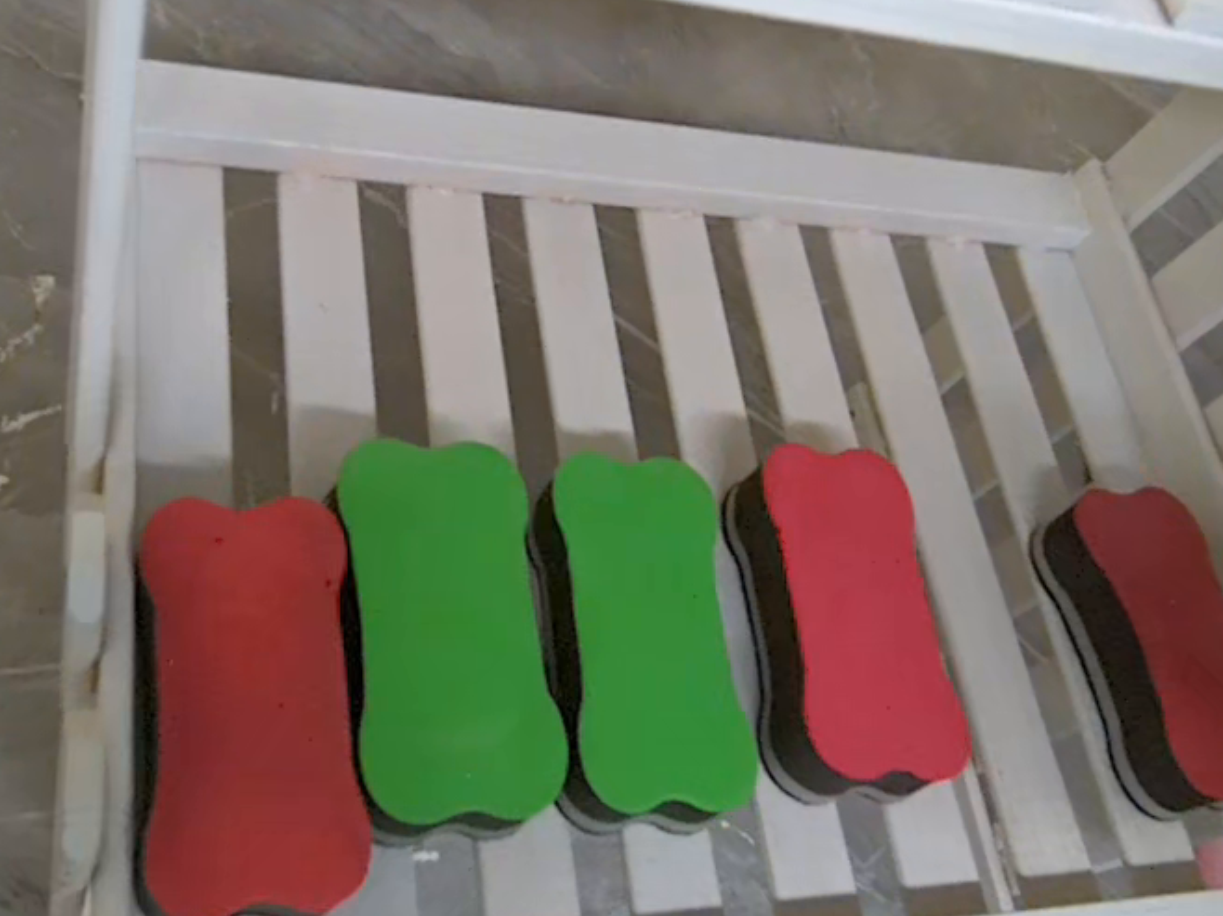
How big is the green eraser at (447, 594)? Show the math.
True span ~ 6.8 cm
Edges: (435, 449), (468, 825)
Span in pixels = sqrt((468 - 435)**2 + (825 - 449)**2) = 377 px
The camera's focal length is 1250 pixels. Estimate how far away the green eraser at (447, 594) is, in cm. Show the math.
Depth = focal length * true span / span in pixels = 1250 * 6.8 / 377 = 22.5 cm
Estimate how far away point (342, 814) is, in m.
0.211
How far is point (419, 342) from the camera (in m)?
0.288
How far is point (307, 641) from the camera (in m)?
0.222
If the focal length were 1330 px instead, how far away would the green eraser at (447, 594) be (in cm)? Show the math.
Depth = focal length * true span / span in pixels = 1330 * 6.8 / 377 = 24.0 cm
